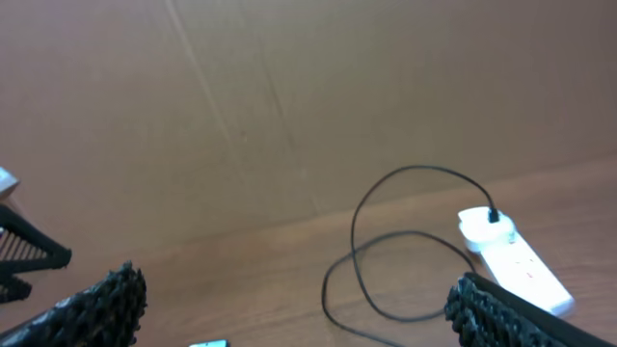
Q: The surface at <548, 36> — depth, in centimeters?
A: About 51.5 centimetres from the camera.
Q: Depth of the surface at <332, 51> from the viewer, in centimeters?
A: Looks like 58.0 centimetres.
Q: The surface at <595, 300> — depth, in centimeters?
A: The camera is 36.6 centimetres from the surface at <595, 300>.
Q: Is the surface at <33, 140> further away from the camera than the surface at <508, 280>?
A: Yes
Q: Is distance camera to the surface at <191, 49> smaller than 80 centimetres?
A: Yes
